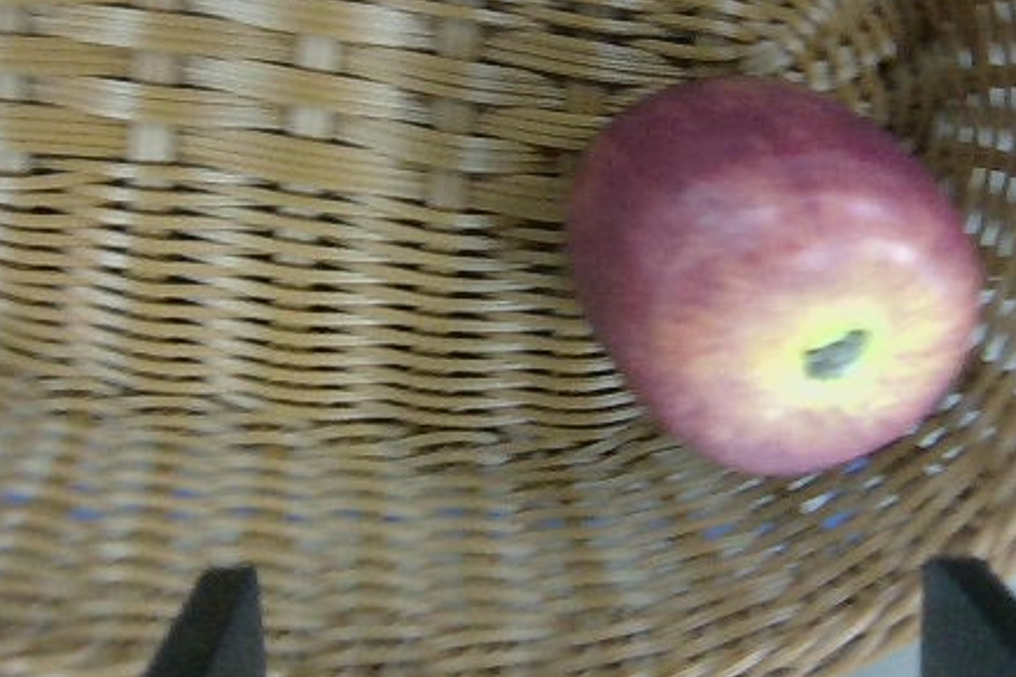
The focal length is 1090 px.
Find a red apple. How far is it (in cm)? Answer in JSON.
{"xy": [776, 271], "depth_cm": 20.1}
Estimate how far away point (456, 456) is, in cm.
28.1
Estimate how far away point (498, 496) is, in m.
0.276
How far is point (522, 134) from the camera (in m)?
0.257
